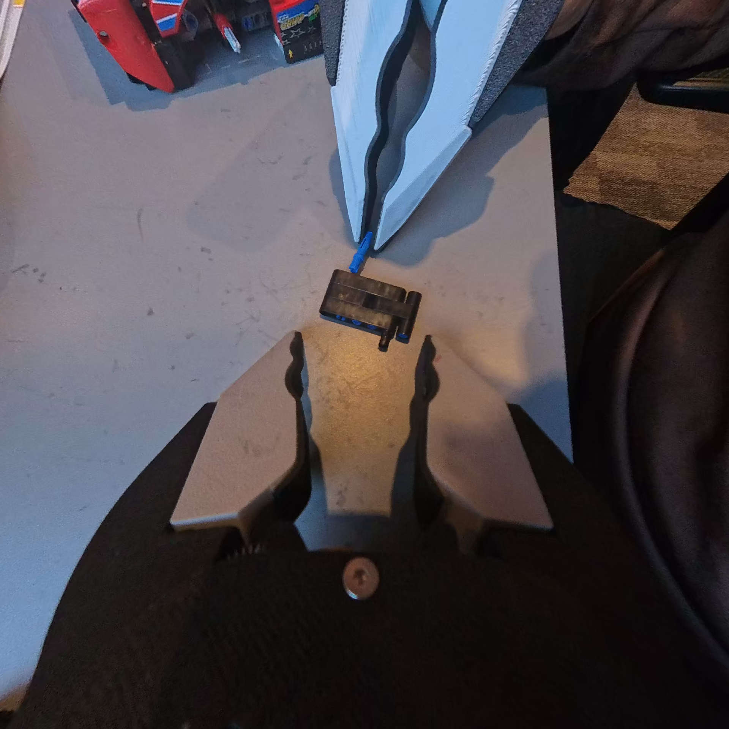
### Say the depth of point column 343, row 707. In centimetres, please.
3.8 cm

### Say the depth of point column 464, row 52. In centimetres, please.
11.3 cm

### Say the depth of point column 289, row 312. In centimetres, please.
15.7 cm

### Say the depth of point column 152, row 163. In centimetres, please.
17.6 cm

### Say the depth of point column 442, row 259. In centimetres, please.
16.7 cm

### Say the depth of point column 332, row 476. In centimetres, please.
13.9 cm

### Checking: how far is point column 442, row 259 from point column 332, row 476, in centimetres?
12.6 cm

